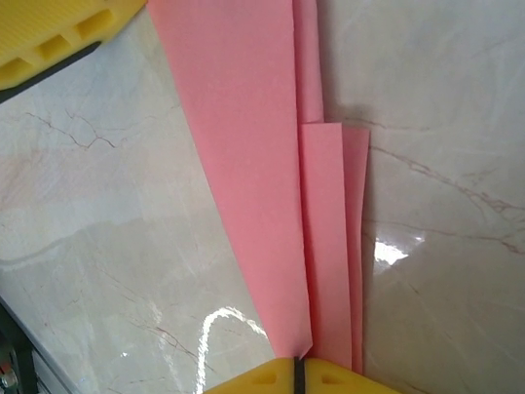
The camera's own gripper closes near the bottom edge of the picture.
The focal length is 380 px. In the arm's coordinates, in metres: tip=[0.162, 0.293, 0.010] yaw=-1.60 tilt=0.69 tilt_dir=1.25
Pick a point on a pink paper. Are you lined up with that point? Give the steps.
Pink paper: at (250, 147)
Going straight down, the gripper lands at: (309, 372)
Offset right in the image ≈ -0.015 m
Offset up in the image ≈ 0.055 m
Image right, in the arm's axes = (cos(yaw), sin(yaw)) = (cos(-1.60), sin(-1.60)) = (-0.029, -1.000)
Image up, in the arm's axes = (-sin(yaw), cos(yaw)) = (1.000, -0.029)
Move = offset right * image right + offset up * image up = -0.015 * (-0.029, -1.000) + 0.055 * (1.000, -0.029) = (0.055, 0.013) m
New position = tip + move = (0.162, 0.293) + (0.055, 0.013) = (0.217, 0.306) m
Distance to move = sqrt(0.055^2 + 0.013^2) = 0.057 m
Lined up (within 0.02 m)? 0.057 >= 0.02, so no
